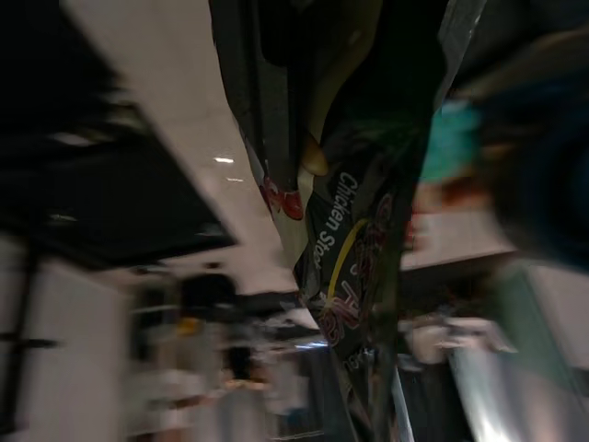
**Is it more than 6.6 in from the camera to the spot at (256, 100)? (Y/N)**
N

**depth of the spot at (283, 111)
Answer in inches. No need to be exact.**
Its depth is about 3 in.

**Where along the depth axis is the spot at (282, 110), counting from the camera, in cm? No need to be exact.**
I'd say 8 cm.

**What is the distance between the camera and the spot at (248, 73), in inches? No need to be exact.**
About 3 in.

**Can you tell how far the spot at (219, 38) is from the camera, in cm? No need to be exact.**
6 cm, roughly.

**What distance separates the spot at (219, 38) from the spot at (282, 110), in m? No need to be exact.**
Estimated: 0.02 m.

